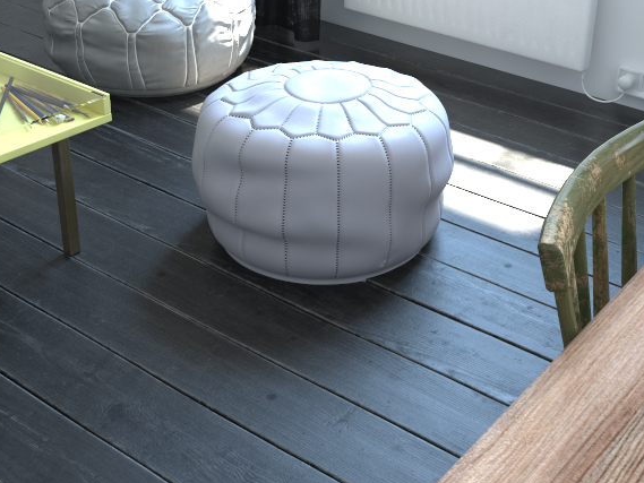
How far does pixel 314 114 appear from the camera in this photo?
7.16 feet

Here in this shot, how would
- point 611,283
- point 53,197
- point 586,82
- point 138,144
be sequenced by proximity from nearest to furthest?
point 611,283
point 53,197
point 138,144
point 586,82

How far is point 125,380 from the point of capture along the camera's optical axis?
2.01m

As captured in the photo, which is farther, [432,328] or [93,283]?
[93,283]

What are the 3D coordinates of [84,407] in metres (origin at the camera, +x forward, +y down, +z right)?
(1.94, 0.30, -0.44)

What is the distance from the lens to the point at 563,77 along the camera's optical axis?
130 inches

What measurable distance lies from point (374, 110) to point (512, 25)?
4.00ft

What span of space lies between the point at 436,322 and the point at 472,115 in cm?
113

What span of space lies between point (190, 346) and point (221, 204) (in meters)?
0.33

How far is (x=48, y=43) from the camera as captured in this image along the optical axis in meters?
3.23

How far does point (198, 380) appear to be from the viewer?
6.57 feet

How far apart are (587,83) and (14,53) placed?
1.98 meters

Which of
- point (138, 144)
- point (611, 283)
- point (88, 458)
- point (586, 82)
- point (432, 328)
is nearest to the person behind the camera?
point (88, 458)

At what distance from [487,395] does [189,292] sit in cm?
71

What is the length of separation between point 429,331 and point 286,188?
428 mm

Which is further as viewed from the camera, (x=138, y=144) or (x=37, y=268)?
(x=138, y=144)

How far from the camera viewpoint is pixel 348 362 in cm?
204

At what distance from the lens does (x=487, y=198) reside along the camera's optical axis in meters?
2.64

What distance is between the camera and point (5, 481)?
5.85ft

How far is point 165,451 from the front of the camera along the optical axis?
72.3 inches

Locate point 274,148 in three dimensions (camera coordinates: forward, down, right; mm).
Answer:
(2122, -197, -100)

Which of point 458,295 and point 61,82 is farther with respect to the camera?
point 61,82

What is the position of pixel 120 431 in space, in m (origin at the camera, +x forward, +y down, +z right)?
(1.88, 0.34, -0.36)
